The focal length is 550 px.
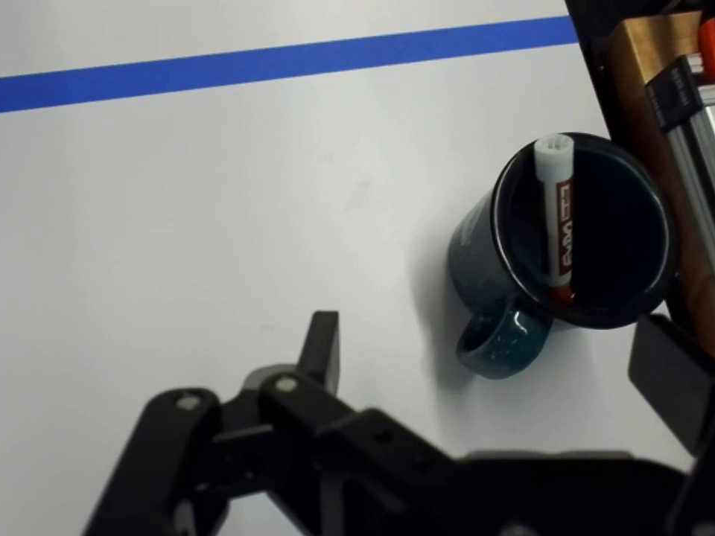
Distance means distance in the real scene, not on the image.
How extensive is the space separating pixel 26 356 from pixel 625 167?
34.3 cm

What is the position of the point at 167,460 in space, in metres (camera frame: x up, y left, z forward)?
(-0.032, 0.032, 0.093)

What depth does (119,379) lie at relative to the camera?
0.32 metres

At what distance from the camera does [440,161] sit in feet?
1.21

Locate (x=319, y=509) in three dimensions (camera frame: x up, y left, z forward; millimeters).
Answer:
(-44, 7, 101)

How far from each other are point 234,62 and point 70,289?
17.7cm

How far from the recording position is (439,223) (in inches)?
14.11

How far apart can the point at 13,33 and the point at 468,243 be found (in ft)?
1.03

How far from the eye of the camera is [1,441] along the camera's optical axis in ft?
0.99

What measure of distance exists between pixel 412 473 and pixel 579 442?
296 mm

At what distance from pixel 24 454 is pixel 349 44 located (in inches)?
12.59

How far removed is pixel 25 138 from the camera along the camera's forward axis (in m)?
0.34

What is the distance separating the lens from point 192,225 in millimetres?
339

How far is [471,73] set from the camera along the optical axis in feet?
1.27

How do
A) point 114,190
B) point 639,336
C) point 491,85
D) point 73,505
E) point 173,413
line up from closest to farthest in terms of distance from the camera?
point 173,413, point 639,336, point 73,505, point 114,190, point 491,85

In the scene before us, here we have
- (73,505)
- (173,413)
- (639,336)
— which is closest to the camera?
(173,413)

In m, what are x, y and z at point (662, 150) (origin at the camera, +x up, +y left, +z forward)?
(0.082, -0.213, 0.374)

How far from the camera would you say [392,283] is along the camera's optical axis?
0.34 m

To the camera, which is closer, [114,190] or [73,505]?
[73,505]

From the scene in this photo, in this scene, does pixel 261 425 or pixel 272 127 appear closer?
pixel 261 425

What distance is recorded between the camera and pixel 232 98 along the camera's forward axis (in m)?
0.36

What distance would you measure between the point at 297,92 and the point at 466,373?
0.705 ft

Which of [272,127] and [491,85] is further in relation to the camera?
[491,85]
